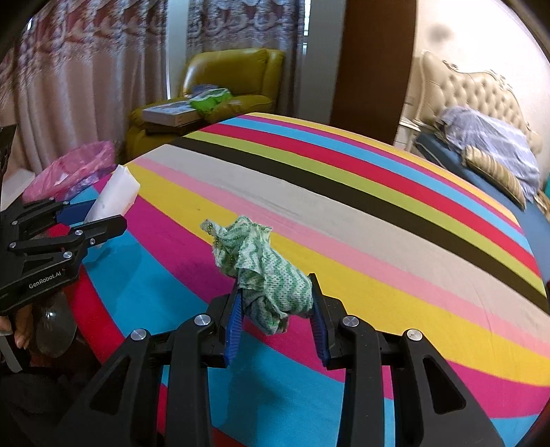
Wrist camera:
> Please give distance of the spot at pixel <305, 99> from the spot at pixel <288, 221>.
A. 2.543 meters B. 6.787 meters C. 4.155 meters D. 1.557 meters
D. 1.557 meters
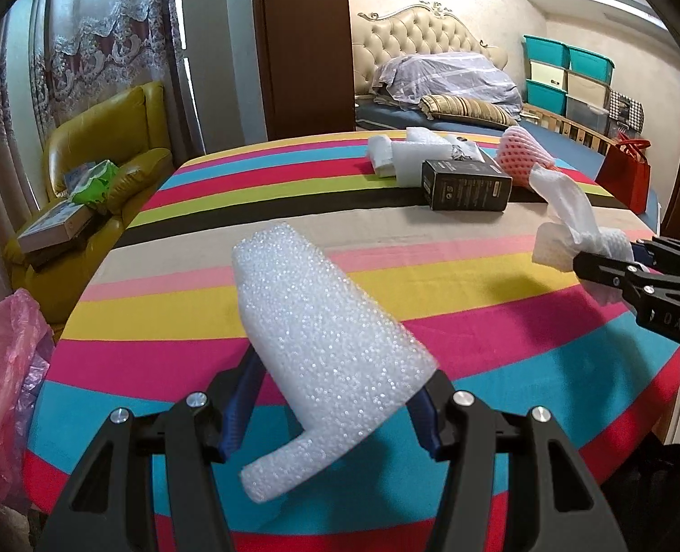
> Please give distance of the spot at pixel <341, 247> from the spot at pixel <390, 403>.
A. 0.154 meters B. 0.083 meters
A. 0.154 meters
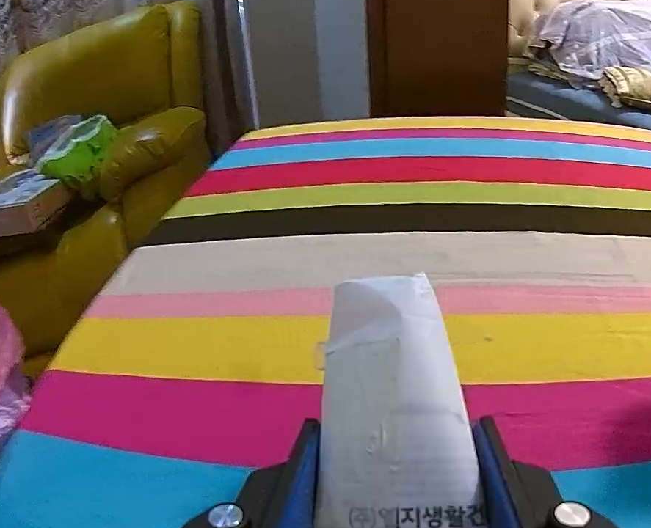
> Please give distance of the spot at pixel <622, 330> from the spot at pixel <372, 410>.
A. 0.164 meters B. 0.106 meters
A. 0.164 meters
